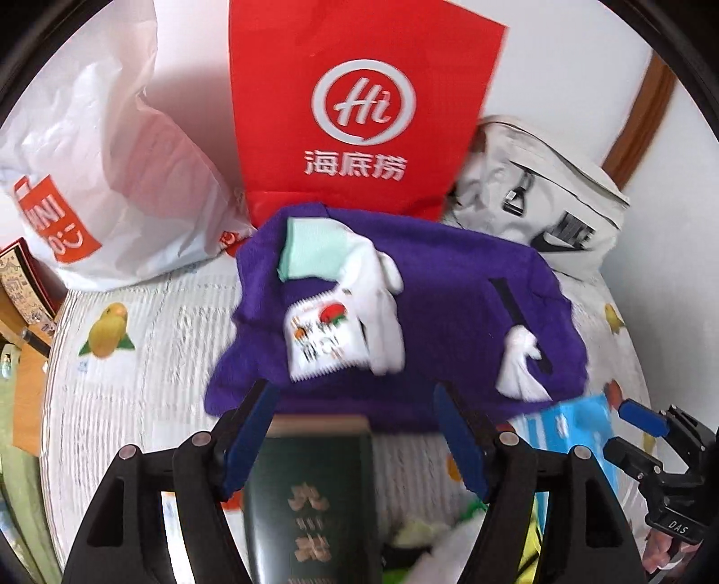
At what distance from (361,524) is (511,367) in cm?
19.2

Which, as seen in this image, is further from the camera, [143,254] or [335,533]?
[143,254]

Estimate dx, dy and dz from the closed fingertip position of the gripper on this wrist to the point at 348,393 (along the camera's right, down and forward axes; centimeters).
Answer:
(-0.5, 2.9, 7.9)

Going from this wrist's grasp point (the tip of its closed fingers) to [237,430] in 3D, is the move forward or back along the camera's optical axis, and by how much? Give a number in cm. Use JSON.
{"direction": "back", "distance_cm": 5.5}

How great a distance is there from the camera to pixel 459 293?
289mm

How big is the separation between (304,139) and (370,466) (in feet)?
0.851

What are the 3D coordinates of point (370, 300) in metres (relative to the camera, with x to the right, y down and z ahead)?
(0.012, -0.009, 0.217)

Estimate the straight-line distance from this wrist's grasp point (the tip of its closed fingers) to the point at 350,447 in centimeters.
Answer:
4.5

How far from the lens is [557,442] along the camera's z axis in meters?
0.175

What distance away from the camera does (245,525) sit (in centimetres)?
11.2

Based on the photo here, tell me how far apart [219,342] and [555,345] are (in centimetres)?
35.3

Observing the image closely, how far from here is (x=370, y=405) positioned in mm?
183

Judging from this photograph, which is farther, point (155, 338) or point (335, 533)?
point (155, 338)

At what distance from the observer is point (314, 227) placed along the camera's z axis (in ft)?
0.840

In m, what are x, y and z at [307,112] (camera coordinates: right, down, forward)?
(-0.040, -0.168, 0.186)

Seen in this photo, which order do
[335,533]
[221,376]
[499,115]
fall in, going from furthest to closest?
1. [499,115]
2. [221,376]
3. [335,533]

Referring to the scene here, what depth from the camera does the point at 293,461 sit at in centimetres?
13.4

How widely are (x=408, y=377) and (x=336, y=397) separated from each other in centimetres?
6.6

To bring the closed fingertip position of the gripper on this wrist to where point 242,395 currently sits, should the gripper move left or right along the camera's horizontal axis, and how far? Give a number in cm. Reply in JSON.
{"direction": "left", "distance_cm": 7.2}

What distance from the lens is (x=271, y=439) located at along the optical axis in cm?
13.9

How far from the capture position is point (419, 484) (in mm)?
189

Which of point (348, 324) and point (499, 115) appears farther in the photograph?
point (499, 115)

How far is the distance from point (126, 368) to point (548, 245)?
519mm

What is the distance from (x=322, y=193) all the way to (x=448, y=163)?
13.4cm

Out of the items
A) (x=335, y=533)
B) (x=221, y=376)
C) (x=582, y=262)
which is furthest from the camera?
(x=582, y=262)

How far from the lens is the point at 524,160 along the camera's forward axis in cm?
25.5

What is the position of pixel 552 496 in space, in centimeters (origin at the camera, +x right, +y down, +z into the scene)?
(6.2, 5.8, 5.5)
